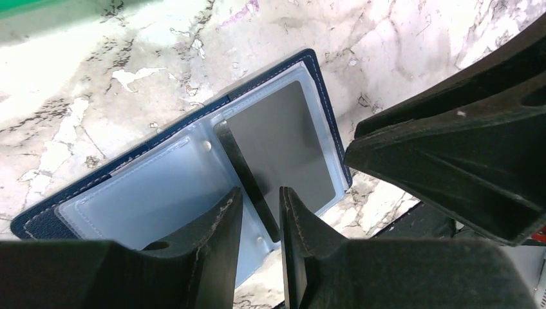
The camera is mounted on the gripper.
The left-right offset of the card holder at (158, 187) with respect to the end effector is 4.8 centimeters left.
